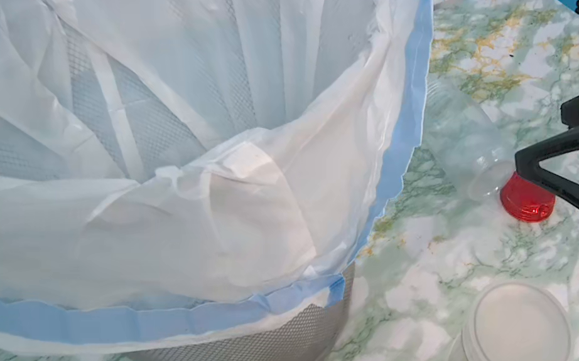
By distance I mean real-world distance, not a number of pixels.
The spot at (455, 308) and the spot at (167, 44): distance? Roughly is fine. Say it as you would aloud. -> Three hundred eighteen millimetres
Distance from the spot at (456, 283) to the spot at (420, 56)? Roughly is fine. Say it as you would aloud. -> Two hundred thirty-four millimetres
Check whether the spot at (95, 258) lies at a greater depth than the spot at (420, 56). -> No
